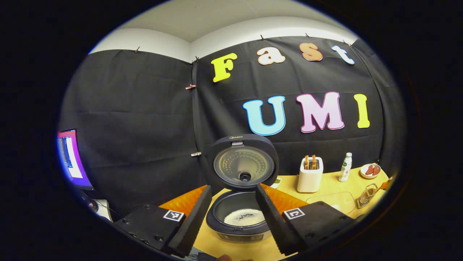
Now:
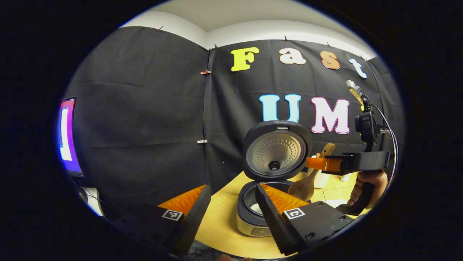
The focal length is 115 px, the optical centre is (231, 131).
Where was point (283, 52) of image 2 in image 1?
[261, 53]
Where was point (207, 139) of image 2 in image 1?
[201, 151]
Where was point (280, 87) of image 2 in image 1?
[262, 91]
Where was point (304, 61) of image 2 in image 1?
[283, 58]
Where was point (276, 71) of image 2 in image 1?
[256, 74]
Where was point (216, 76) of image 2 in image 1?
[200, 89]
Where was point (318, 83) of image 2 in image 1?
[301, 79]
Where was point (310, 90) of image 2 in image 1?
[294, 89]
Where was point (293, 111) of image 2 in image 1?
[279, 114]
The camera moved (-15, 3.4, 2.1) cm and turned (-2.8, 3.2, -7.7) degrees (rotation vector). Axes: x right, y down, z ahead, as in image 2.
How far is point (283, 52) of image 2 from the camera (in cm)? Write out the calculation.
Same point in image 1: (261, 53)
Lens distortion: too large to triangulate
Depth ≈ 73.3 cm
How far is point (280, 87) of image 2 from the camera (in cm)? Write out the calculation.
Same point in image 1: (262, 91)
Lens distortion: too large to triangulate
Depth ≈ 80.3 cm
